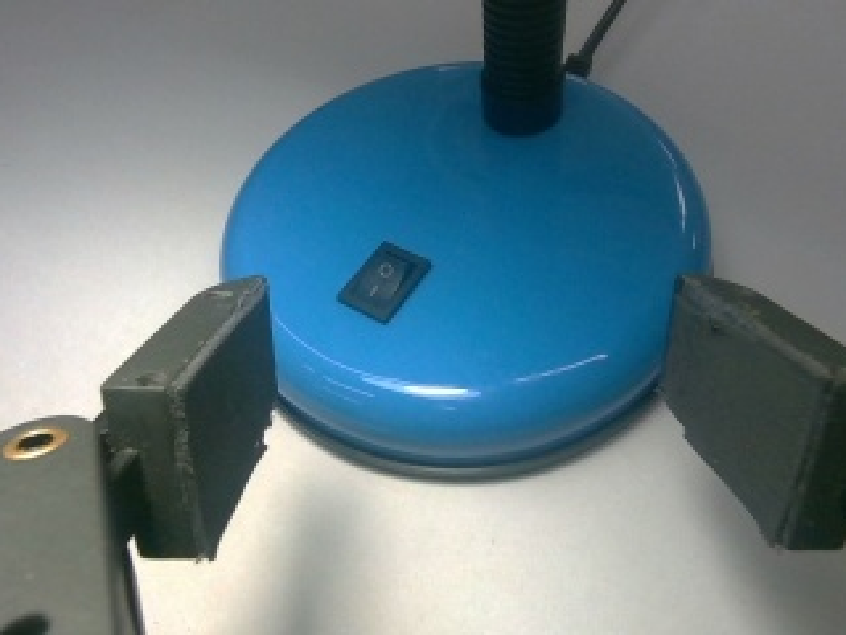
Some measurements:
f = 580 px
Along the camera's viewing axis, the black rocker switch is 5.7 inches out.
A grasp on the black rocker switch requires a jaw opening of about 0.8 inches.
